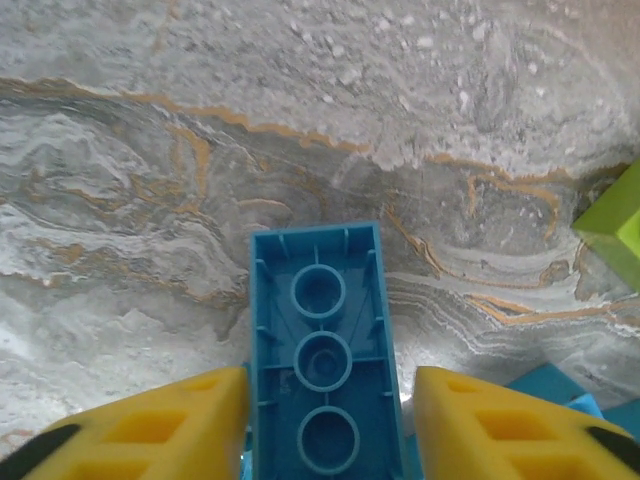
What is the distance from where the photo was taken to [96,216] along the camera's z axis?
0.116m

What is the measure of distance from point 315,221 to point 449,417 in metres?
0.066

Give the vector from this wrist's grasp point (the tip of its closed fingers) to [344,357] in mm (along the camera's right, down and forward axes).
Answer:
(3, -9, -7)

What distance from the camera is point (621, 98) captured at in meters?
0.112

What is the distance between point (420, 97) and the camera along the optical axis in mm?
112

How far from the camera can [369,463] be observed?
0.085 m

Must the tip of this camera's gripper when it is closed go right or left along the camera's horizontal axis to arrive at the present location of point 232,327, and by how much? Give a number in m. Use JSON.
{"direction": "left", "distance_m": 0.030}

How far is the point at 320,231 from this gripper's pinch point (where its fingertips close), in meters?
0.037

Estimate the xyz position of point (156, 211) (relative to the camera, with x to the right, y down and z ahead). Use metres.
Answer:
(-0.050, -0.009, 0.116)

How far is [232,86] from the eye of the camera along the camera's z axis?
0.111 m

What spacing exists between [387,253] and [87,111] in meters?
0.097

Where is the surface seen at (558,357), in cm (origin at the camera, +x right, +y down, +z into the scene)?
(7.3, 3.7, 12.2)

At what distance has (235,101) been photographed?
112mm

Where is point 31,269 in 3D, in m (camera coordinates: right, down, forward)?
(-0.089, 0.009, 0.118)

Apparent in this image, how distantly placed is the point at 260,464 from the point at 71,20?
0.126 meters

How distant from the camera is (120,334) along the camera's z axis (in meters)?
0.121

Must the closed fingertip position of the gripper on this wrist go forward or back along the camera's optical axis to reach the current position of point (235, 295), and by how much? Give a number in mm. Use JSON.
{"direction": "forward", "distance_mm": 26}

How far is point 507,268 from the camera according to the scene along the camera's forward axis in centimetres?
11.8

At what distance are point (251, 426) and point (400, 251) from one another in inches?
2.48

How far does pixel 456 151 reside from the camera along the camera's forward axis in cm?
11.4

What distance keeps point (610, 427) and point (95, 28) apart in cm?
15.0

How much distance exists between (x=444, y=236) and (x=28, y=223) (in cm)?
12.5
